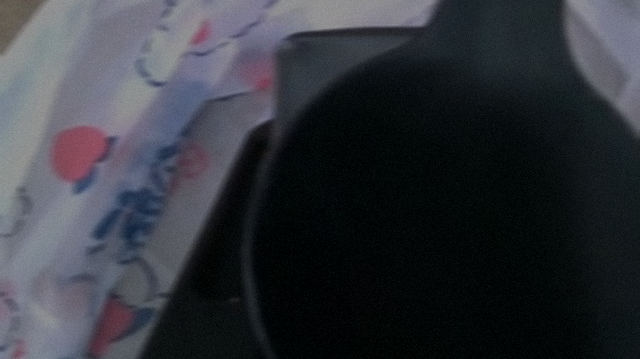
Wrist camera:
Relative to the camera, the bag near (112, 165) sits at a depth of 23.6 centimetres.
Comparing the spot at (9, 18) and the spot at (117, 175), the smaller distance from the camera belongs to the spot at (117, 175).
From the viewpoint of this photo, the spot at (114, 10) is 19.4 centimetres away.
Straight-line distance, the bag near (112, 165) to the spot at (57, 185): 2.3 centimetres.
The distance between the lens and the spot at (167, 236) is 25.9 centimetres.
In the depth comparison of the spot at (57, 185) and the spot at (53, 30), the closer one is the spot at (53, 30).
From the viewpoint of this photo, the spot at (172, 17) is 22.6 centimetres away.
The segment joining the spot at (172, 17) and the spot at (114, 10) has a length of 3.5 centimetres.
